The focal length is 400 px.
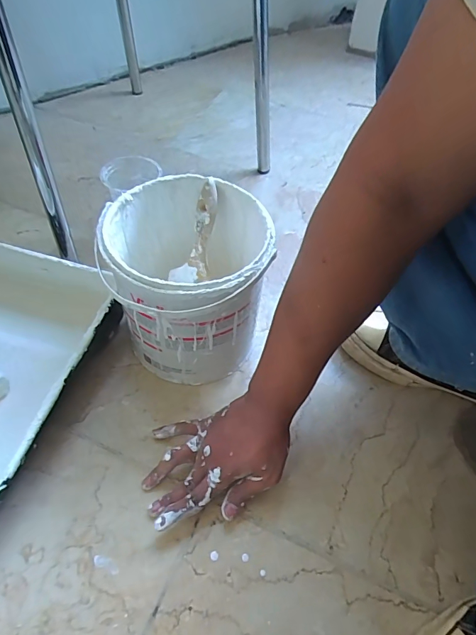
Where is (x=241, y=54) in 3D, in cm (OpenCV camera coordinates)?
(0.9, -74.1, 116.2)

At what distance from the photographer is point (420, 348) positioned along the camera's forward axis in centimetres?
46.5

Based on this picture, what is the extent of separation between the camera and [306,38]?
125.6 centimetres

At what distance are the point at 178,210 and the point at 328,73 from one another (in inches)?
34.14

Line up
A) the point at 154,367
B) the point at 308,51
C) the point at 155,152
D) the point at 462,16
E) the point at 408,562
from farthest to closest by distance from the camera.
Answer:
the point at 308,51
the point at 155,152
the point at 154,367
the point at 408,562
the point at 462,16

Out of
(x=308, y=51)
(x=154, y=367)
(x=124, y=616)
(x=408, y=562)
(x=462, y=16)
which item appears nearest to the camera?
(x=462, y=16)

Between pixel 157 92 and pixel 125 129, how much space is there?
0.17 m

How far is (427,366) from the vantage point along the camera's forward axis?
47.4cm

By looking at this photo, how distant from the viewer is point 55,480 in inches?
17.04

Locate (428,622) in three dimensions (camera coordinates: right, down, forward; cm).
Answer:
(18.4, 29.4, 37.3)

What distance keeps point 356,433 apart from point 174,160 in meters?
0.64

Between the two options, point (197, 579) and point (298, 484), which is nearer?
point (197, 579)

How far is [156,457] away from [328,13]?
1448 millimetres

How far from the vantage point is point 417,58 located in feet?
0.81

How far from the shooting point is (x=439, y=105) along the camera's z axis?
239 mm

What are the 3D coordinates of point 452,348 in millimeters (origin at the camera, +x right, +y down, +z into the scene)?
(239, 35, 444)

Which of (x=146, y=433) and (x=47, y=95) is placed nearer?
(x=146, y=433)

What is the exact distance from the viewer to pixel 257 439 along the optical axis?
40.6cm

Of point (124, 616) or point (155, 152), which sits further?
point (155, 152)

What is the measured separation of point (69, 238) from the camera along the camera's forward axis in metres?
0.62

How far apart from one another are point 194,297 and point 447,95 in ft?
0.79

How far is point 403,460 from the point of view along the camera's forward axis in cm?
47.4

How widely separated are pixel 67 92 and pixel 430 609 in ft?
3.69
